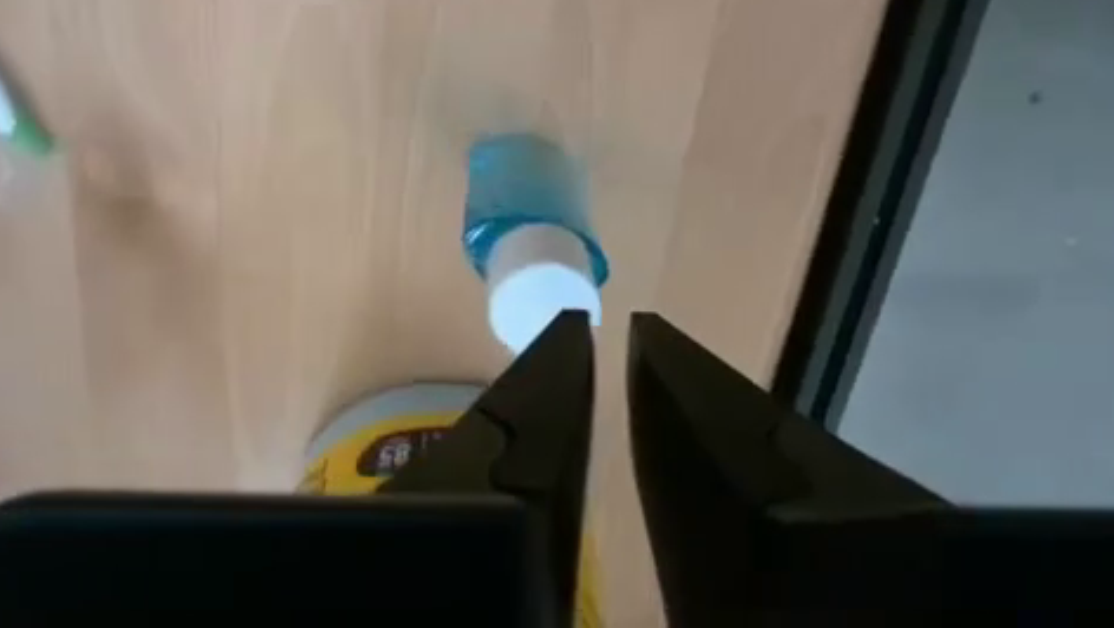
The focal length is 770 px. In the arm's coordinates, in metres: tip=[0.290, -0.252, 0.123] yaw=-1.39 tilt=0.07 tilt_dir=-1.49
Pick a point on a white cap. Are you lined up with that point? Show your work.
White cap: pixel (539, 275)
Spot straight below the gripper: (559, 195)
Offset right in the image ≈ -0.007 m
Offset up in the image ≈ -0.008 m
Image right, in the arm's axes = (cos(yaw), sin(yaw)) = (cos(-1.39), sin(-1.39)) = (0.180, -0.984)
Image up, in the arm's axes = (-sin(yaw), cos(yaw)) = (0.984, 0.180)
Move = offset right × image right + offset up × image up = -0.007 × (0.180, -0.984) + (-0.008) × (0.984, 0.180) = (-0.009, 0.005) m
Target = tip + move = (0.290, -0.252) + (-0.009, 0.005) = (0.281, -0.247) m
Length of the move = √((-0.009)² + 0.005²) = 0.010 m
Lined up (within 0.02 m)? 0.010 < 0.02, so yes
